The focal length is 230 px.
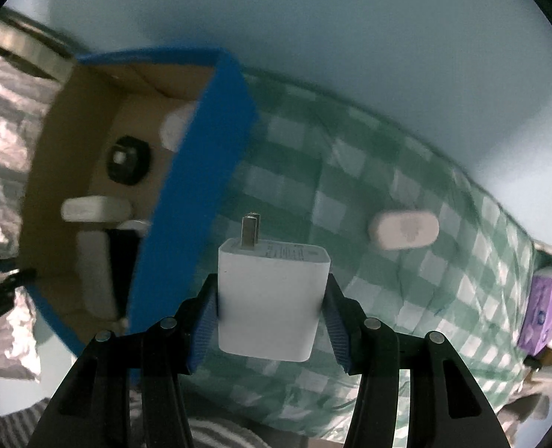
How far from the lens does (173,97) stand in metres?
0.24

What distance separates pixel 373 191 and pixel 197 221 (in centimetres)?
17.0

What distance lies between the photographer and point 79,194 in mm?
244

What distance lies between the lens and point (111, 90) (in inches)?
8.61

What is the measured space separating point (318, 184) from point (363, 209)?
2.06 inches

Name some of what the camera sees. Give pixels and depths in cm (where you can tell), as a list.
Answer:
- pale blue wall (354, 38): 12.4 cm
- purple packet (539, 313)
- green-and-white checked cloth (410, 278): 21.1 cm

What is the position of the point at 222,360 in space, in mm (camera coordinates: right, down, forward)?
(-62, 162, 232)

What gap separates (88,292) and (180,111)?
20.3cm

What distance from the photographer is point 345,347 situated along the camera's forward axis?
7.0 cm

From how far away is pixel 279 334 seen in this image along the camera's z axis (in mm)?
105

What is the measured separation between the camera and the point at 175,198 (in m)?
0.14

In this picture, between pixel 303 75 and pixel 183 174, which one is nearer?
pixel 183 174

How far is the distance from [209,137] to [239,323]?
0.12 m

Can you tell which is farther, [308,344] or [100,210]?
[100,210]

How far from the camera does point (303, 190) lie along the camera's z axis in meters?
0.22

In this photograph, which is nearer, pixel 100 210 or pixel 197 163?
pixel 197 163

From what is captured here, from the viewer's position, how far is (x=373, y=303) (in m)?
0.21

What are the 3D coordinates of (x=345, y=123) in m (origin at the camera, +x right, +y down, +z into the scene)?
(0.073, -0.106, 0.218)
